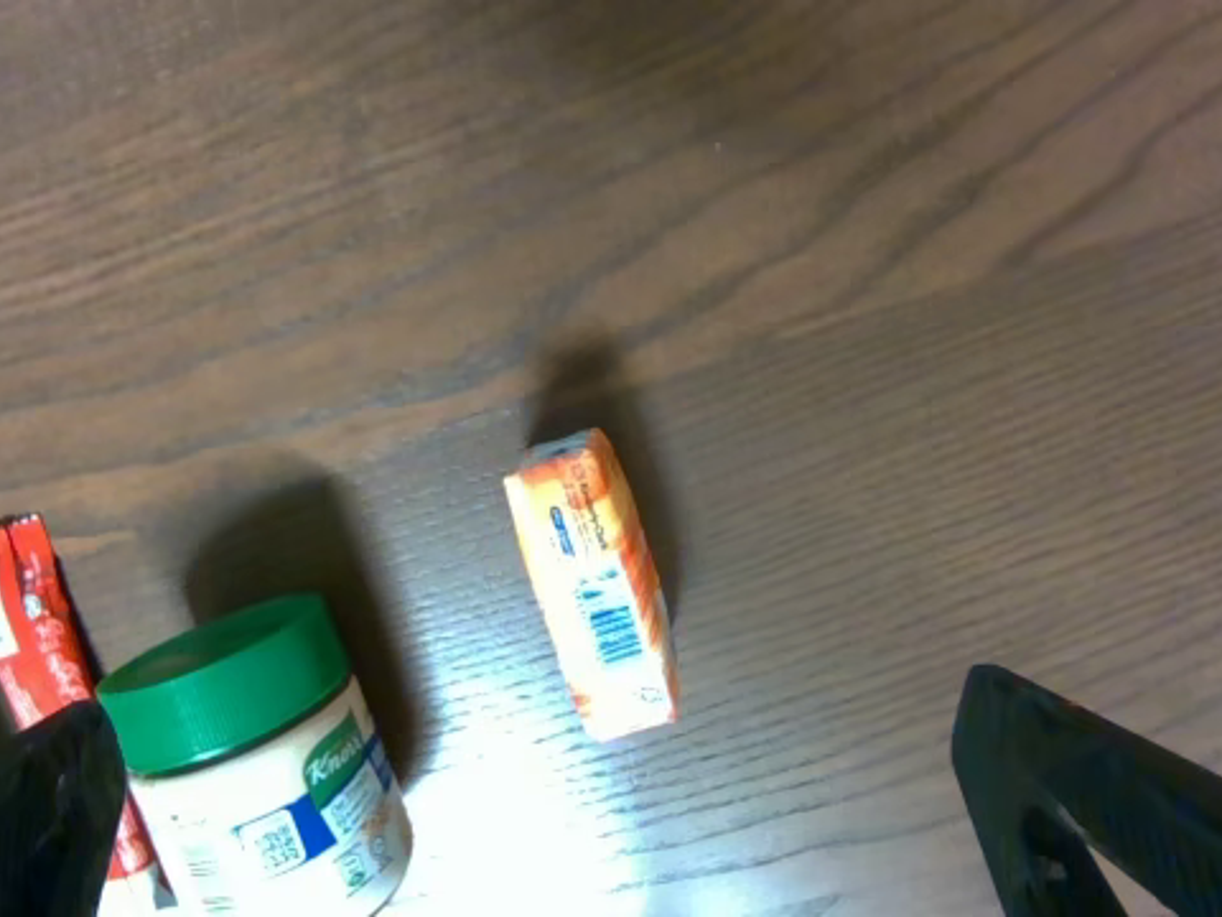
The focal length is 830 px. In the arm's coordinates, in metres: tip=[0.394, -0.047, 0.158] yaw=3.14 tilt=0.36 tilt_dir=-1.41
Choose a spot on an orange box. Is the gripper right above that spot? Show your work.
Orange box: at (584, 543)
Where the gripper would land: (546, 560)
Offset right in the image ≈ 0.009 m
Offset up in the image ≈ 0.005 m
Image right, in the arm's axes = (cos(yaw), sin(yaw)) = (cos(3.14), sin(3.14)) = (-1.000, 0.002)
Image up, in the arm's axes = (-sin(yaw), cos(yaw)) = (-0.002, -1.000)
Move = offset right · image right + offset up · image up = 0.009 · (-1.000, 0.002) + 0.005 · (-0.002, -1.000) = (-0.009, -0.005) m
Goal = tip + move = (0.394, -0.047) + (-0.009, -0.005) = (0.385, -0.052) m
Length of the move = √((-0.009)² + (-0.005)²) = 0.010 m
Lined up (within 0.02 m)? 0.010 < 0.02, so yes
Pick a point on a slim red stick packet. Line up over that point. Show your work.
Slim red stick packet: at (1, 559)
Where the gripper would land: (546, 560)
Offset right in the image ≈ -0.180 m
Offset up in the image ≈ -0.013 m
Image right, in the arm's axes = (cos(yaw), sin(yaw)) = (cos(3.14), sin(3.14)) = (-1.000, 0.002)
Image up, in the arm's axes = (-sin(yaw), cos(yaw)) = (-0.002, -1.000)
Move = offset right · image right + offset up · image up = -0.180 · (-1.000, 0.002) + (-0.013) · (-0.002, -1.000) = (0.180, 0.013) m
Goal = tip + move = (0.394, -0.047) + (0.180, 0.013) = (0.574, -0.034) m
Length of the move = √(0.180² + 0.013²) = 0.180 m
Lined up to begin with (within 0.02 m)? 0.180 ≥ 0.02, so no
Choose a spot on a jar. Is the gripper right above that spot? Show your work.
Jar: at (260, 778)
Where the gripper would land: (546, 560)
Offset right in the image ≈ -0.072 m
Offset up in the image ≈ -0.056 m
Image right, in the arm's axes = (cos(yaw), sin(yaw)) = (cos(3.14), sin(3.14)) = (-1.000, 0.002)
Image up, in the arm's axes = (-sin(yaw), cos(yaw)) = (-0.002, -1.000)
Move = offset right · image right + offset up · image up = -0.072 · (-1.000, 0.002) + (-0.056) · (-0.002, -1.000) = (0.072, 0.056) m
Goal = tip + move = (0.394, -0.047) + (0.072, 0.056) = (0.466, 0.009) m
Length of the move = √(0.072² + 0.056²) = 0.091 m
Lined up (within 0.02 m)? 0.091 ≥ 0.02, so no
